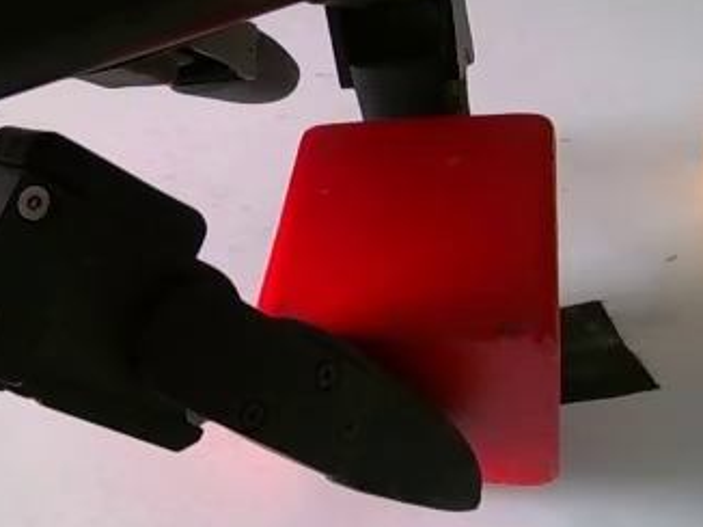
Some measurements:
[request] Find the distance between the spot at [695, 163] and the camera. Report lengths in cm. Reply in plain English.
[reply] From the viewpoint of this photo, the spot at [695, 163] is 25.0 centimeters away.
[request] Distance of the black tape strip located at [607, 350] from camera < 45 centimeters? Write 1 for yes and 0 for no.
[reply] 1
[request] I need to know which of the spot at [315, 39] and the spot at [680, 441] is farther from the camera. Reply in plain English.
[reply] Of the spot at [315, 39] and the spot at [680, 441], the one farther from the camera is the spot at [315, 39].
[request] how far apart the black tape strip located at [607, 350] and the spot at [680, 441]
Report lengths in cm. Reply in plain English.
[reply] The black tape strip located at [607, 350] and the spot at [680, 441] are 2.5 centimeters apart.
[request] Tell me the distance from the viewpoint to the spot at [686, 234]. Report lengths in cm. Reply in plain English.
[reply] In this image, the depth of the spot at [686, 234] is roughly 22.7 centimeters.
